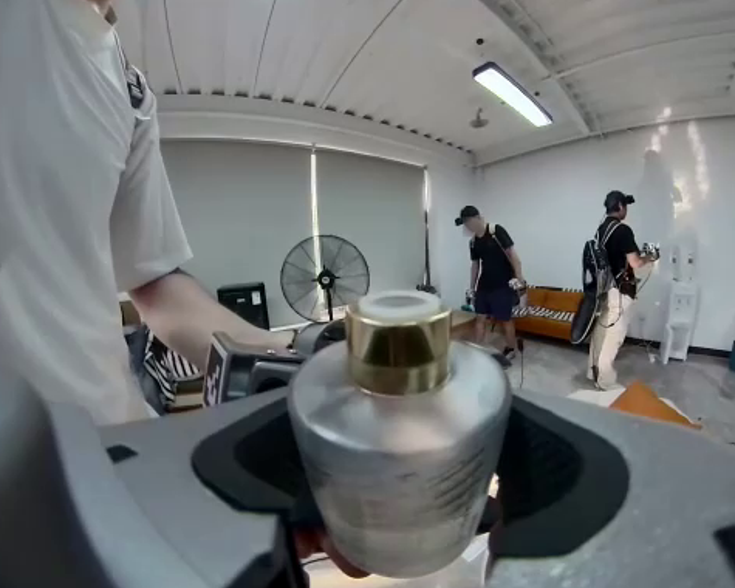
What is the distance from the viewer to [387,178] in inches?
121.31

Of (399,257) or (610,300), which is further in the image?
(399,257)

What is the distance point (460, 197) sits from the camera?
356.8 cm

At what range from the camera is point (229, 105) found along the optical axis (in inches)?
71.82

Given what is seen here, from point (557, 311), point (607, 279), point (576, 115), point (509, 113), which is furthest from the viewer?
point (557, 311)

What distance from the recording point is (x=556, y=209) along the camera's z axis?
8.320 ft

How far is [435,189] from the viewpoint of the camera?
3.339 m

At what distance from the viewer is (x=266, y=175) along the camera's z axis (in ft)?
7.817

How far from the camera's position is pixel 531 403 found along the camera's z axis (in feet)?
0.229

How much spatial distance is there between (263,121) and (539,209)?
3822 millimetres

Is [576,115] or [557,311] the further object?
[557,311]

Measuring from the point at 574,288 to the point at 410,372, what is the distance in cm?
373.9

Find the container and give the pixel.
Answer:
(399, 449)

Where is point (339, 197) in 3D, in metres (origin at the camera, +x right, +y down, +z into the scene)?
(-0.371, -1.211, 2.813)

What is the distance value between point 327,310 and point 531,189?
337.7 centimetres

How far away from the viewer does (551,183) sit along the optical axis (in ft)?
8.225

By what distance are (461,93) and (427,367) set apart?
2.937 meters

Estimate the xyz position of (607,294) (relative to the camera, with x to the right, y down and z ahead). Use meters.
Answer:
(1.942, 0.044, 1.332)
